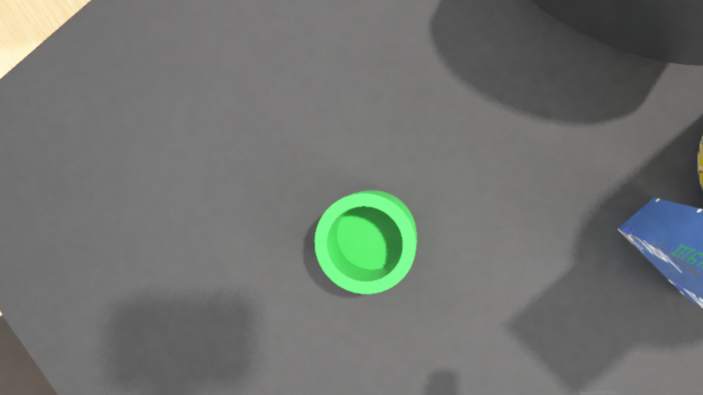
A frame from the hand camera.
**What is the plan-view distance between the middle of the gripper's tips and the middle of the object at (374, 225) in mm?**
36

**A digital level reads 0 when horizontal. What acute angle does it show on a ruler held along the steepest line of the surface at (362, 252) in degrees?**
0

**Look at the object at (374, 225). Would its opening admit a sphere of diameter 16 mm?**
yes

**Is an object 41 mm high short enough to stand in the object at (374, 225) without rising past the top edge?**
no

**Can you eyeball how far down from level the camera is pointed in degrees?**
79

